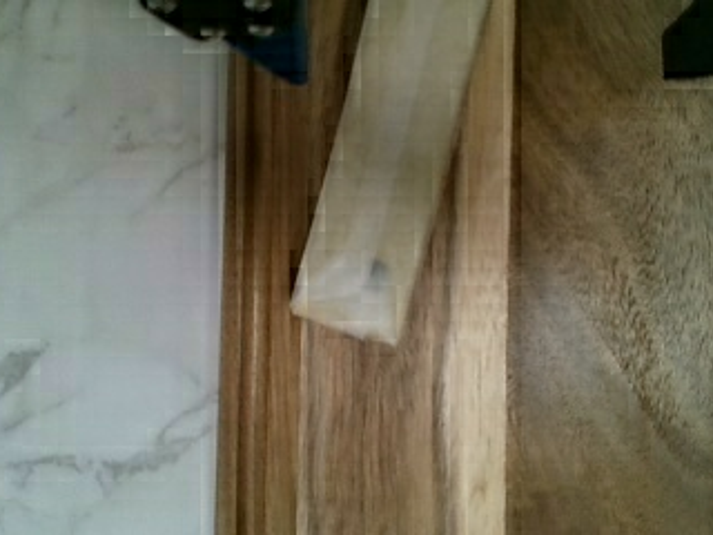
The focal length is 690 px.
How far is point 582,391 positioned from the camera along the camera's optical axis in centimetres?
20.6

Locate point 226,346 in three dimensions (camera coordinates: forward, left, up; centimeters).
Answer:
(22.7, 4.3, -2.6)

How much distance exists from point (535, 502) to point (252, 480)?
0.288ft

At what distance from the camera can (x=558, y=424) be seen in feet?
0.680

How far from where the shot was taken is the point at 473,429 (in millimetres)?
211

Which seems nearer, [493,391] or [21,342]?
[493,391]

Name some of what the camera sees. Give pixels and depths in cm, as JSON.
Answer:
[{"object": "board", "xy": [631, 335], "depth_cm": 20.4}, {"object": "marble worktop", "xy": [30, 277], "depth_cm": 24.9}]

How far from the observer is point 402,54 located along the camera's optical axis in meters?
0.205

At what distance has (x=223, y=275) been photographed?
230 millimetres

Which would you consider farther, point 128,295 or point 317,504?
point 128,295

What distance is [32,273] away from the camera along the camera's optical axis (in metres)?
0.249

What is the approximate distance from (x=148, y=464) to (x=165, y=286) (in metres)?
0.063

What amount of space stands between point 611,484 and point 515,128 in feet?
0.359

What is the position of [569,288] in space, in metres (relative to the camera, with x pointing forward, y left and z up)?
(0.206, -0.063, -0.006)

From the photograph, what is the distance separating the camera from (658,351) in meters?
0.203

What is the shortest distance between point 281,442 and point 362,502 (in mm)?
31

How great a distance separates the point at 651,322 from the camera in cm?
20.3
